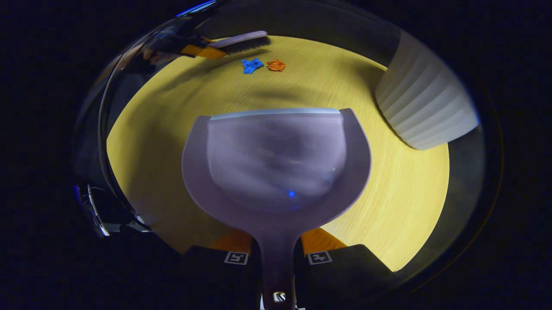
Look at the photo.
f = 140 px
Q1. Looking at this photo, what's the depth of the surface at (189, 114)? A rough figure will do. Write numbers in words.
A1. eight inches

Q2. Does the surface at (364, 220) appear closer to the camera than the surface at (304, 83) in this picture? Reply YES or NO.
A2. YES

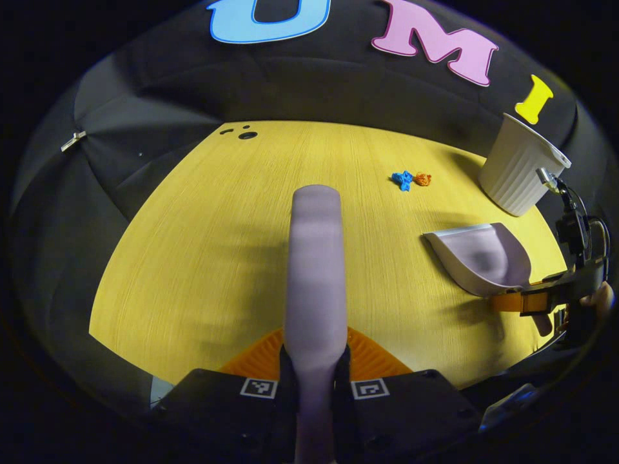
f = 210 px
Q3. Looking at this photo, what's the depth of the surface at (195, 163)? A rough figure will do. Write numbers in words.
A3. seventeen inches

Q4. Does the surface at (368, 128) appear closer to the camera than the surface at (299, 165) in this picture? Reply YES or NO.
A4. NO

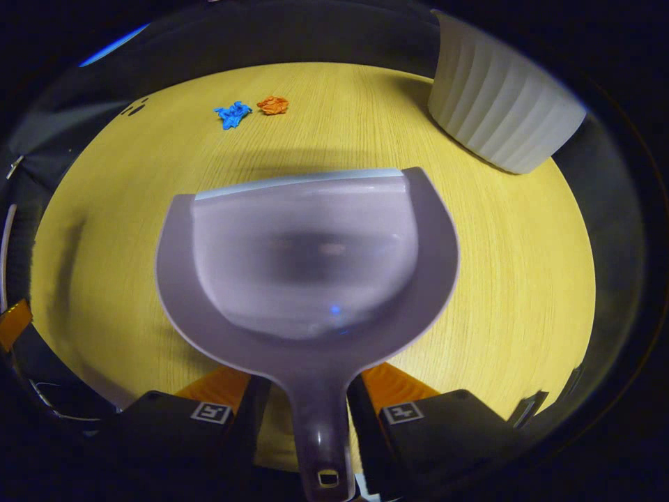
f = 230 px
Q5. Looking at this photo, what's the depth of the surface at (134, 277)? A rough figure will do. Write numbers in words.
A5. five inches

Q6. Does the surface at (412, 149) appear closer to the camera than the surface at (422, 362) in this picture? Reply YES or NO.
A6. NO

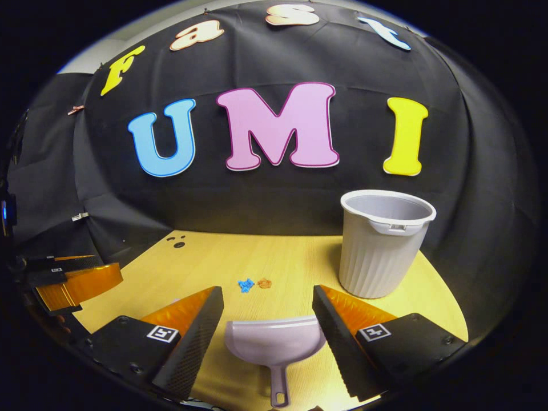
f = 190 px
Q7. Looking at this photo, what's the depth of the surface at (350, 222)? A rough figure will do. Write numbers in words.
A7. thirteen inches

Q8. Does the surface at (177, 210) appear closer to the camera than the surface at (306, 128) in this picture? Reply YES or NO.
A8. NO

